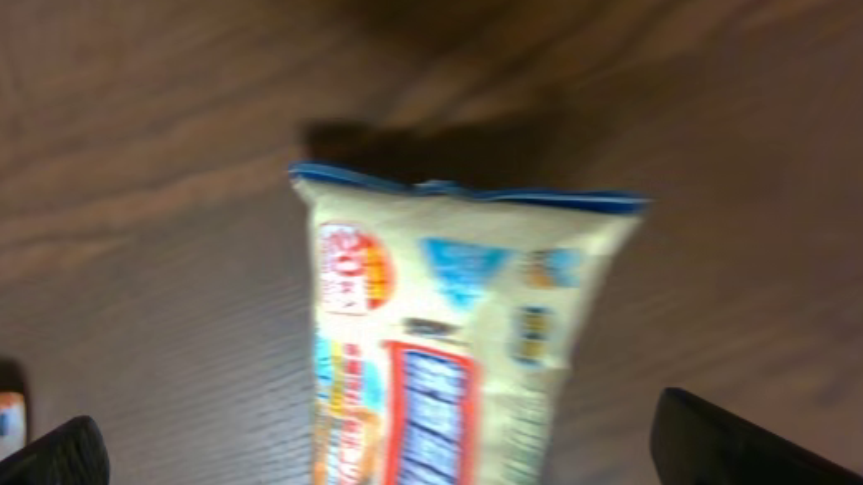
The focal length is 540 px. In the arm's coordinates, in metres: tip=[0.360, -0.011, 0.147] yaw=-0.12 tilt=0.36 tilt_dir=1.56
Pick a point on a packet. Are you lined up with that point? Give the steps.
Packet: at (458, 272)
Where the gripper would land: (376, 327)
Gap right in the image ≈ 0.029 m
Gap up in the image ≈ 0.023 m
Image right, in the arm's axes = (cos(yaw), sin(yaw)) = (cos(-0.12), sin(-0.12)) = (0.993, -0.120)
Image up, in the arm's axes = (-sin(yaw), cos(yaw)) = (0.120, 0.993)
Move = gap right · image right + gap up · image up = 0.029 · (0.993, -0.120) + 0.023 · (0.120, 0.993) = (0.032, 0.019) m
Target = tip + move = (0.360, -0.011) + (0.032, 0.019) = (0.392, 0.008) m
Length of the move = √(0.032² + 0.019²) = 0.037 m
Lined up (within 0.02 m)? 0.037 ≥ 0.02, so no
